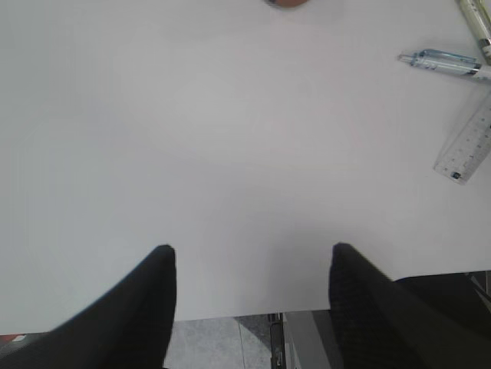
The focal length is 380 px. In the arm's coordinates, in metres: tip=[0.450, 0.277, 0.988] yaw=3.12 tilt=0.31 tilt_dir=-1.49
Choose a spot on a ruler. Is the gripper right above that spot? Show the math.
Ruler: at (461, 159)
Spot straight below the gripper: (257, 191)
Error right in the picture ≈ 0.177 m
Error up in the picture ≈ 0.032 m
Picture right, in the arm's axes = (cos(yaw), sin(yaw)) = (cos(3.12), sin(3.12)) = (-1.000, 0.022)
Picture up, in the arm's axes = (-sin(yaw), cos(yaw)) = (-0.022, -1.000)
Move = error right * picture right + error up * picture up = 0.177 * (-1.000, 0.022) + 0.032 * (-0.022, -1.000) = (-0.178, -0.028) m
Goal = tip + move = (0.450, 0.277) + (-0.178, -0.028) = (0.272, 0.249) m
Length of the move = sqrt((-0.178)^2 + (-0.028)^2) = 0.180 m
Lined up (within 0.02 m)? 0.180 >= 0.02, so no
